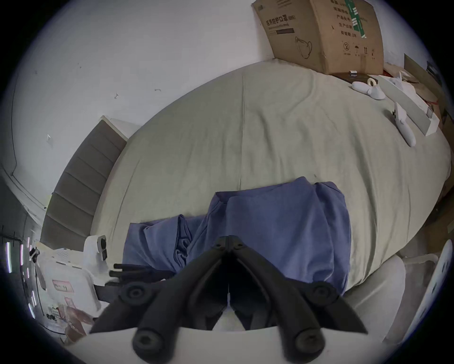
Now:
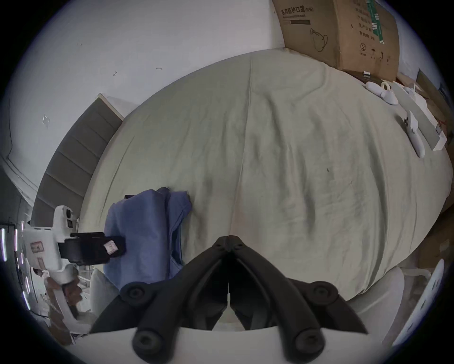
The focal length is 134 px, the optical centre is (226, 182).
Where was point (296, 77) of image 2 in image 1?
[285, 90]
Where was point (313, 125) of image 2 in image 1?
[302, 136]
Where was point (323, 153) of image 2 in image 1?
[311, 161]
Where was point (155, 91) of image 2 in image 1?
[156, 111]
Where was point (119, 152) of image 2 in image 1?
[126, 172]
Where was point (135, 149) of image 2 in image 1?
[143, 169]
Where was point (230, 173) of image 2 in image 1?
[231, 187]
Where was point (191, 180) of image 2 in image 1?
[197, 195]
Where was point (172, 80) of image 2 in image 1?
[171, 100]
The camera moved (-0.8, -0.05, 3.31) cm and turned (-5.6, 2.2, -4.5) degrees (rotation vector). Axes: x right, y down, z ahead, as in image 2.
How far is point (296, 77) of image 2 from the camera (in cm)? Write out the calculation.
In image 1: (285, 90)
Lens distortion: too large to triangulate
Estimated depth ≈ 29.3 cm
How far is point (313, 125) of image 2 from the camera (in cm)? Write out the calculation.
In image 1: (302, 136)
Lens distortion: too large to triangulate
Estimated depth ≈ 19.9 cm
